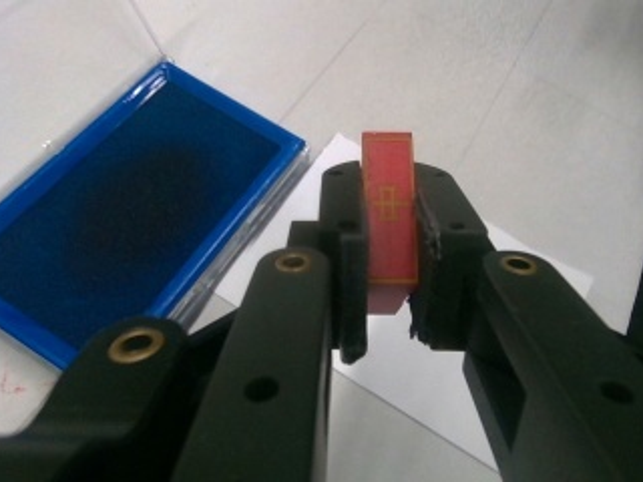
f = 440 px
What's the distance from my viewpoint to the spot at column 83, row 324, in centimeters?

16.7 centimeters

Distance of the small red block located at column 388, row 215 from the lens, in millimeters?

100 millimeters

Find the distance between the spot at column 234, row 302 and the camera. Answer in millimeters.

188 millimeters

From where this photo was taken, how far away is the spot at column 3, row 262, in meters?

0.175 meters

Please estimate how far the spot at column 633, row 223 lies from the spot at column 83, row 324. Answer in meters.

0.265 meters

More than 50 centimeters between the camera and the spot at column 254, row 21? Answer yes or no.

No

